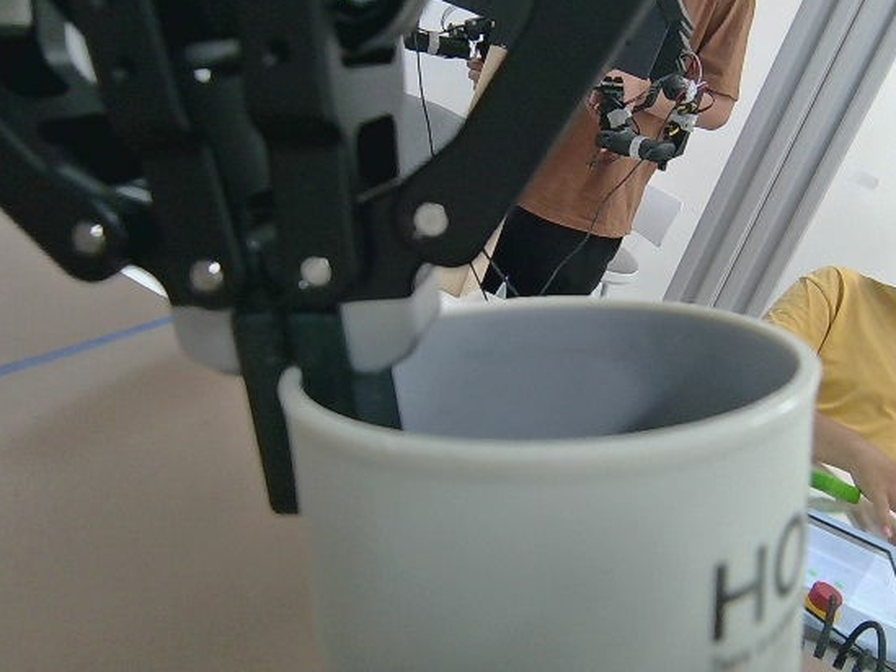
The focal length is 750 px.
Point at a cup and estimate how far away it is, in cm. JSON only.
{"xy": [581, 501], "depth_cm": 8.5}
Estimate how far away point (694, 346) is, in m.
0.145
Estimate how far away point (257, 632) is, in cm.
38.9
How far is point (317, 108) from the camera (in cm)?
10.0
